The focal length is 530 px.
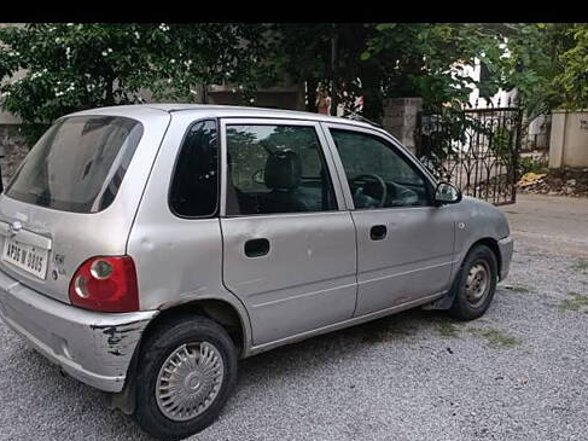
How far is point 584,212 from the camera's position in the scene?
10.3m

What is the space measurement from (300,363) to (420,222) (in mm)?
1340

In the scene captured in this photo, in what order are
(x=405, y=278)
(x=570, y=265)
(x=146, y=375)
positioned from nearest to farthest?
1. (x=146, y=375)
2. (x=405, y=278)
3. (x=570, y=265)

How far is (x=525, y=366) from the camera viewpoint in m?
3.75

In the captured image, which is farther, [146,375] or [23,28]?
[23,28]

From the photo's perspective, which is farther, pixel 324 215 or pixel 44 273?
pixel 324 215

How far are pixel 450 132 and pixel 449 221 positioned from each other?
4.85m

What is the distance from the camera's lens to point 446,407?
3.15 m

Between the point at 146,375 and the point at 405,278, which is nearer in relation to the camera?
the point at 146,375

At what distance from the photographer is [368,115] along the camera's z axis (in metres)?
9.32

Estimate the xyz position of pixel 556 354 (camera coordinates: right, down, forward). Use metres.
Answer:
(1.90, 0.98, 3.98)

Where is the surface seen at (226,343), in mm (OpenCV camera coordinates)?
(-369, 672, 2855)

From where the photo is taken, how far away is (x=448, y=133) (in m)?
8.66

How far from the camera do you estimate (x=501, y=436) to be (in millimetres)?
2878

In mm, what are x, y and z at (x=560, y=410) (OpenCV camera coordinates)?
(1556, 1110, 3180)

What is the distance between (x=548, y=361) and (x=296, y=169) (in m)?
2.27

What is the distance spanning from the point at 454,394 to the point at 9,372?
9.40ft

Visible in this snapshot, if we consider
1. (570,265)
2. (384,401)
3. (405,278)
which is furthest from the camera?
(570,265)

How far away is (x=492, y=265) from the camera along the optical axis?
15.4ft

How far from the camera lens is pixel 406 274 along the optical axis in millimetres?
3889

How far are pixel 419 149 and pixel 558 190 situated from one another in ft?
21.6

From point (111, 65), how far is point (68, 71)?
570 mm

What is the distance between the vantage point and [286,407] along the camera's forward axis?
309 cm
